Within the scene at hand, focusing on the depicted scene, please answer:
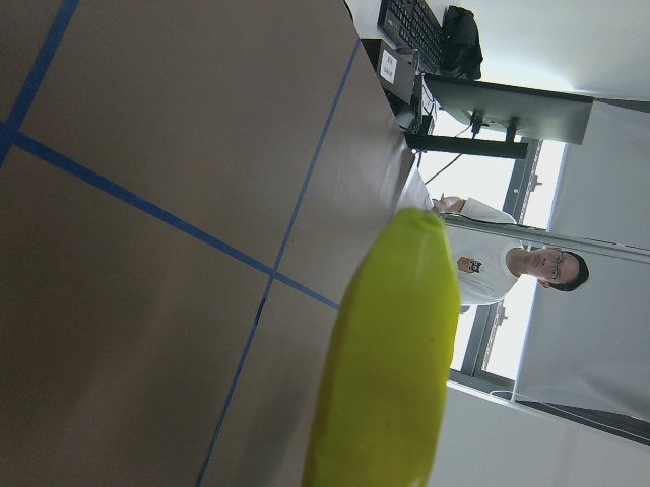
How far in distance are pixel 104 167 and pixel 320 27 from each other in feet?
1.245

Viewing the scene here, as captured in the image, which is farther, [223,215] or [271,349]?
[271,349]

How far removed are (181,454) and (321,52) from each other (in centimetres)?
55.5

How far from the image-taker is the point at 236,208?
22.19 inches

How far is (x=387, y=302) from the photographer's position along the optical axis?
0.407 feet

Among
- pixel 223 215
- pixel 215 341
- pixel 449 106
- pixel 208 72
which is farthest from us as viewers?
pixel 449 106

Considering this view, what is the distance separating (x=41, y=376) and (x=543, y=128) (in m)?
1.101

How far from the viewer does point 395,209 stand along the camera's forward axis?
3.492 ft

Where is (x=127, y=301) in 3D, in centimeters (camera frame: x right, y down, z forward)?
(-18.8, 5.4, 44.9)

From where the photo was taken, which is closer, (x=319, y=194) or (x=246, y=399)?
(x=246, y=399)

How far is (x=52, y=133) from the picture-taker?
35.2 cm

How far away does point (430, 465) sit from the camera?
12.5 cm

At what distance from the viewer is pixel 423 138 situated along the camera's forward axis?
1227mm

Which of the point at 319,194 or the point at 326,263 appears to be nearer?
the point at 319,194

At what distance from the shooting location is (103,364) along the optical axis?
0.440 m

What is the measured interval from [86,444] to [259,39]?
0.457 meters

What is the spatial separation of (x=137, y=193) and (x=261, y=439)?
18.91 inches

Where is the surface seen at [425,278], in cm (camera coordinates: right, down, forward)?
(2.6, 0.9, 12.3)

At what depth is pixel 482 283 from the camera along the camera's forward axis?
7.624 feet

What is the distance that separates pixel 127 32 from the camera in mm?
387

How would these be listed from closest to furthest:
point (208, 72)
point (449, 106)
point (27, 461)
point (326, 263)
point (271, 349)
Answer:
point (27, 461), point (208, 72), point (271, 349), point (326, 263), point (449, 106)

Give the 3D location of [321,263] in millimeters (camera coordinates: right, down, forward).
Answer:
(-6, 30, 795)

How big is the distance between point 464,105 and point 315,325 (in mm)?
624
